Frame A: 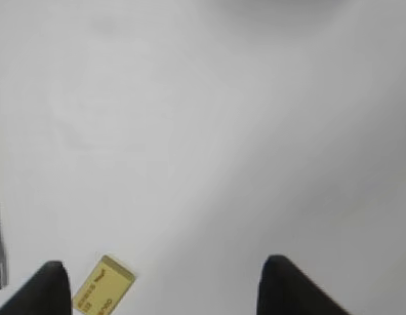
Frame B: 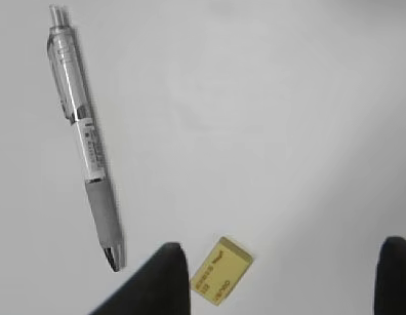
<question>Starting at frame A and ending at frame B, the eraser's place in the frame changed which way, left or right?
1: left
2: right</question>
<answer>2</answer>
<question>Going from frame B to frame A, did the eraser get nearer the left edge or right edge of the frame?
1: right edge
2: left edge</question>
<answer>2</answer>
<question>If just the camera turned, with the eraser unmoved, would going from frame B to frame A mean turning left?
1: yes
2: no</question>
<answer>2</answer>
